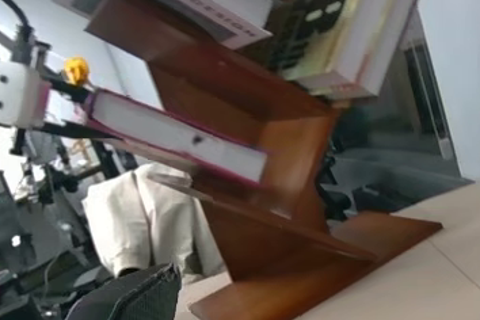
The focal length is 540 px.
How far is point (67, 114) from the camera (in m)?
0.44
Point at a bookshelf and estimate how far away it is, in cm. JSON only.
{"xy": [289, 122], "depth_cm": 65.1}
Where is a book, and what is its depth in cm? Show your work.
Pixel: (162, 136)
Edge pixels: (85, 108), (262, 172)
Size in the image = sqrt((262 - 85)**2 + (172 - 108)**2) = 188 px
Actual size ~ 16.5 cm
Distance from the camera = focal length * actual size / size in the image = 540 * 16.5 / 188 = 47.4 cm
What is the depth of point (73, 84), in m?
0.44
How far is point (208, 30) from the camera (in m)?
0.49
